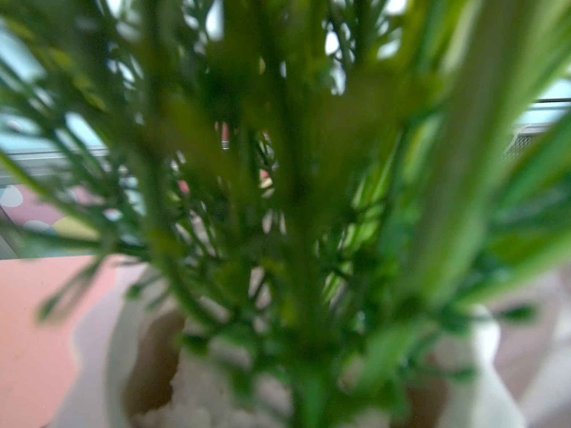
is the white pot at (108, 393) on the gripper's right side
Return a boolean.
False
